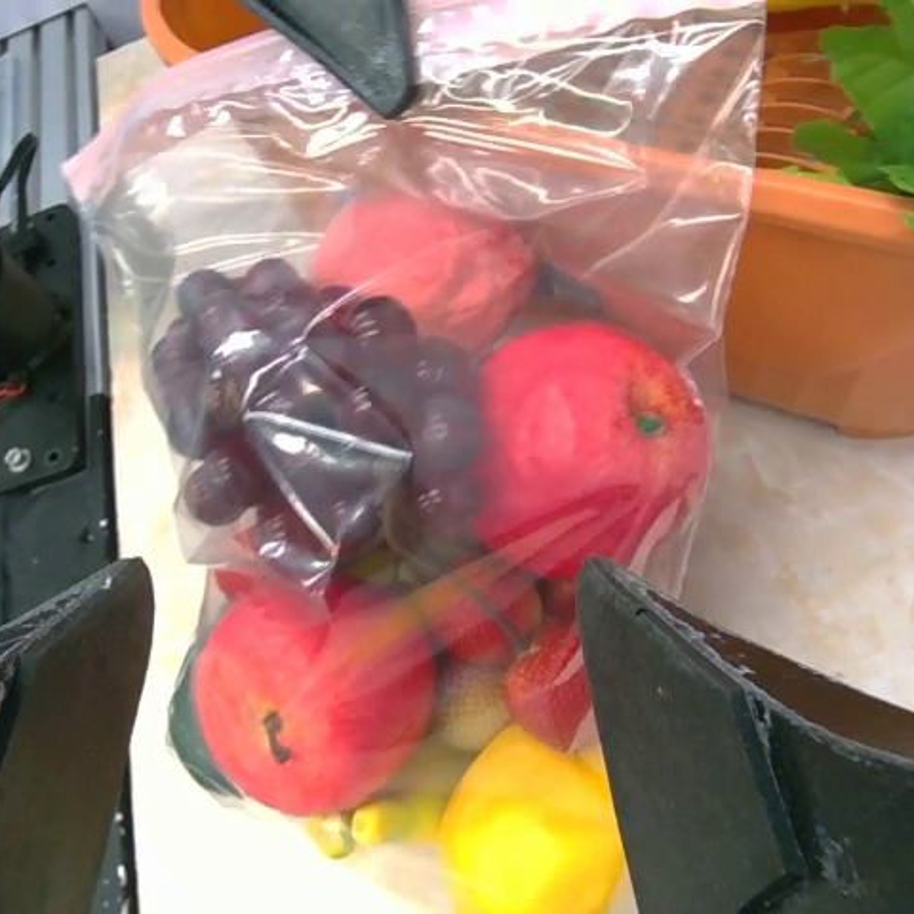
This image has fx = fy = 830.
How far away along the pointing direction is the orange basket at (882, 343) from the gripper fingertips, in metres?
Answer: about 0.115 metres
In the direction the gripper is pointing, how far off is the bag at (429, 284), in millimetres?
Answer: about 109 millimetres
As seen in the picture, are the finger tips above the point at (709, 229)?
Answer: no
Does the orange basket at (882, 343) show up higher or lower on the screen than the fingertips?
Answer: higher
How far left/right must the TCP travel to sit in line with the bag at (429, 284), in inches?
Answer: 0.6 inches to the right
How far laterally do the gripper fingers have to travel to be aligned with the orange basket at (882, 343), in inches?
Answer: 6.3 inches to the right
